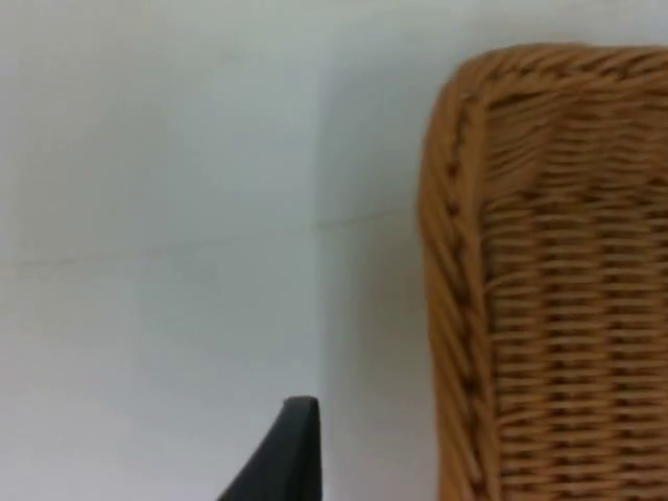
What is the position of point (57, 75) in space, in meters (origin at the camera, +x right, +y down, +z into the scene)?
(-0.097, -0.064, 0.223)

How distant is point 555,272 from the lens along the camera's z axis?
23.0 cm

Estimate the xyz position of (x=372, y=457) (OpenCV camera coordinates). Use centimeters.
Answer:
(1.1, 6.6, 21.6)

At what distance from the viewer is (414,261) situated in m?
0.23

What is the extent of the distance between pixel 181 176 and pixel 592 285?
15.1cm

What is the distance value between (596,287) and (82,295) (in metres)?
0.18

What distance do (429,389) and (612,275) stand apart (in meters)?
0.08

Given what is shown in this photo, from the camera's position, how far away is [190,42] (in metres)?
0.23

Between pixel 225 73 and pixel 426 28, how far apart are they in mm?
81

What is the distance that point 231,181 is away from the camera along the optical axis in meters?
0.23

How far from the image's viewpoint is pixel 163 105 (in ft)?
0.75

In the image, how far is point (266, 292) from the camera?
0.726 feet

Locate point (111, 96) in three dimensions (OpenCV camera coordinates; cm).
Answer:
(-7.9, -5.8, 22.5)

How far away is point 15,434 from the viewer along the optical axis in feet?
0.65

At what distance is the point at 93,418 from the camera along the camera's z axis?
204 mm

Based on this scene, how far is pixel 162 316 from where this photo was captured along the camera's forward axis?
0.21 metres

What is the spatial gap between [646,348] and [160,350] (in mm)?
170

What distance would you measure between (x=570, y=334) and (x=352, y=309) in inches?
3.06
